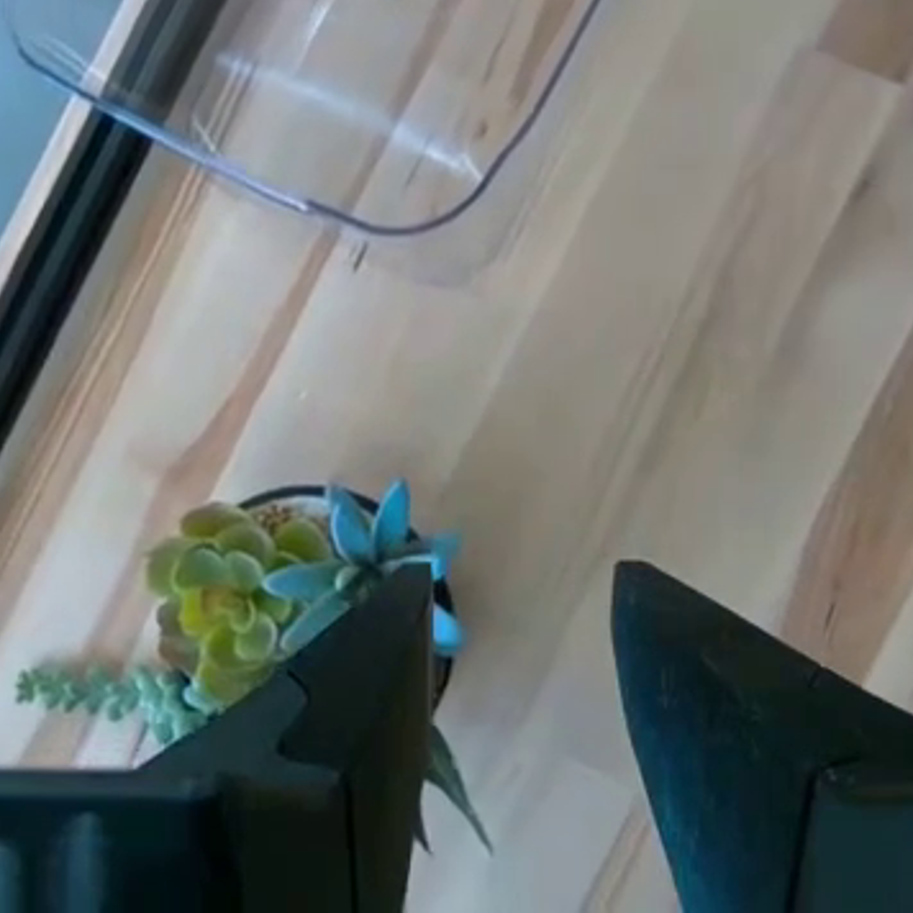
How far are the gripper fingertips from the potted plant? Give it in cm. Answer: 17.4 cm
